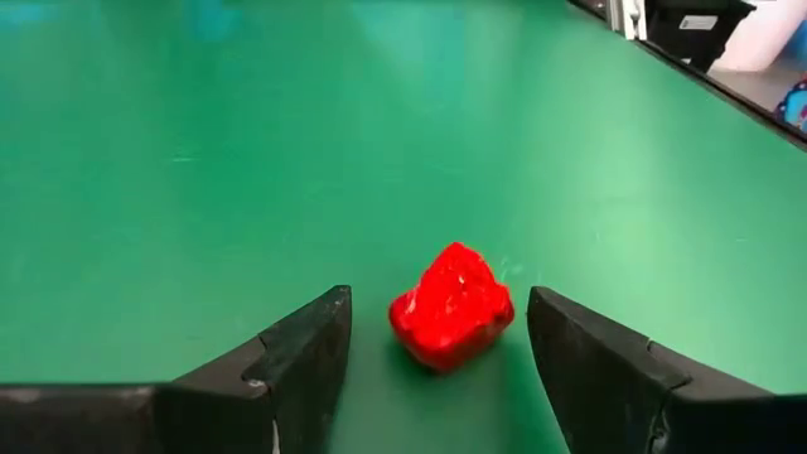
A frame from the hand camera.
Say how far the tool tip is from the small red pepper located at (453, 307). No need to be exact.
1 cm.
